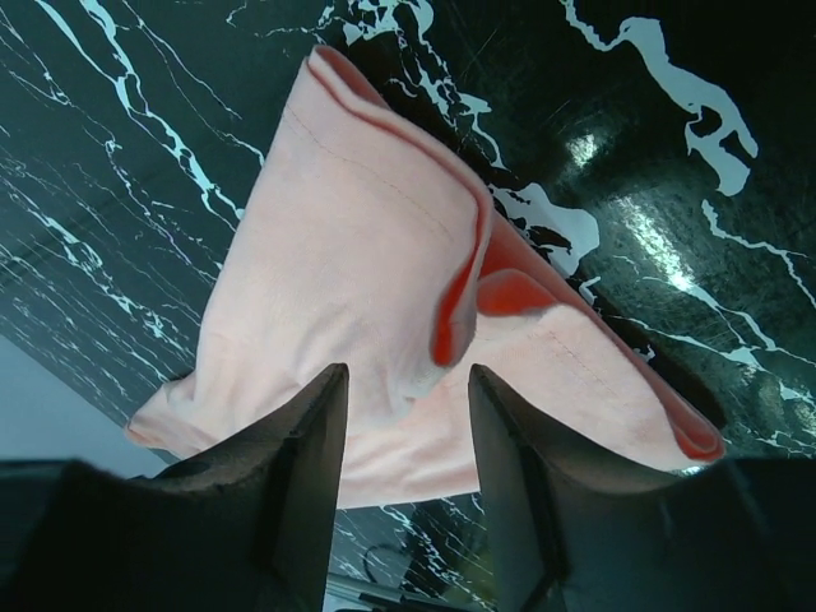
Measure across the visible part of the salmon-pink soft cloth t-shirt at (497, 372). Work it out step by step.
Physical size: about 22.0 cm
Edge pixels: (232, 244), (690, 466)
Size in the image = sqrt((690 - 232)^2 + (466 - 244)^2) = 509 px
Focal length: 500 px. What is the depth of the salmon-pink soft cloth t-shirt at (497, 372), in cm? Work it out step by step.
Depth = focal length * physical size / size in the image = 500 * 22.0 / 509 = 21.6 cm
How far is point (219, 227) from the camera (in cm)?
25.6
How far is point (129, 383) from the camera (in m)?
0.57
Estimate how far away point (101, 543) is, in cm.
3.8
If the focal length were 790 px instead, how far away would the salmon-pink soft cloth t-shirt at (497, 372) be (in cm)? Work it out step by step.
Depth = focal length * physical size / size in the image = 790 * 22.0 / 509 = 34.1 cm
